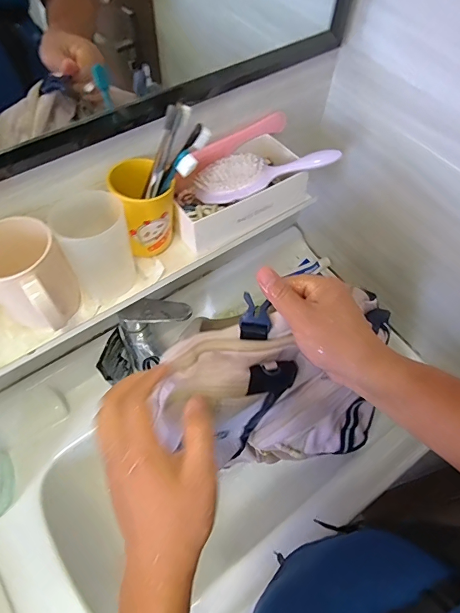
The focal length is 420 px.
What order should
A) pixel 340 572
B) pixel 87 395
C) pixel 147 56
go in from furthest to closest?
pixel 147 56
pixel 87 395
pixel 340 572

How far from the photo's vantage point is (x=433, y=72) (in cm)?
48.3

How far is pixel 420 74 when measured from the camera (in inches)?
19.61

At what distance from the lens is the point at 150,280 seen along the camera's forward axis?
51.6 centimetres

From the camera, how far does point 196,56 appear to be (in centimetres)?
87.6

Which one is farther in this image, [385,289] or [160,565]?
[385,289]

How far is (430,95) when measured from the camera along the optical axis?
19.76 inches

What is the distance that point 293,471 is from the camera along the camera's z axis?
789mm

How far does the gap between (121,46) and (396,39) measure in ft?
2.661

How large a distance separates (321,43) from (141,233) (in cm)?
34.7

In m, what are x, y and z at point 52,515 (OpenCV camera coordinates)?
(-0.278, 0.328, 0.653)

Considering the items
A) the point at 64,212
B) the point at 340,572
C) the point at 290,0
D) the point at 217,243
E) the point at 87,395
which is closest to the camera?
the point at 340,572

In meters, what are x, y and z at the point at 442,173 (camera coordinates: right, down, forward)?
(0.277, -0.174, 0.542)

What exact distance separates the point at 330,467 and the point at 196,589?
1.046 ft

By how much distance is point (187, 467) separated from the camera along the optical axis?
31.2 centimetres

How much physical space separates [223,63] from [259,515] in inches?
34.31

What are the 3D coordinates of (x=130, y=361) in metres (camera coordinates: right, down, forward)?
(-0.179, 0.099, 0.749)

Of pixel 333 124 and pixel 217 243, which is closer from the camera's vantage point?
pixel 217 243

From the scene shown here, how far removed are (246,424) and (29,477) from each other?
1.310 ft

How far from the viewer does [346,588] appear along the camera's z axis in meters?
0.353

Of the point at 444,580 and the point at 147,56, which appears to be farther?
the point at 147,56

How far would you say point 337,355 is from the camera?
0.372 m

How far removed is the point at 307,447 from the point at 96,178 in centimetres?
49.2
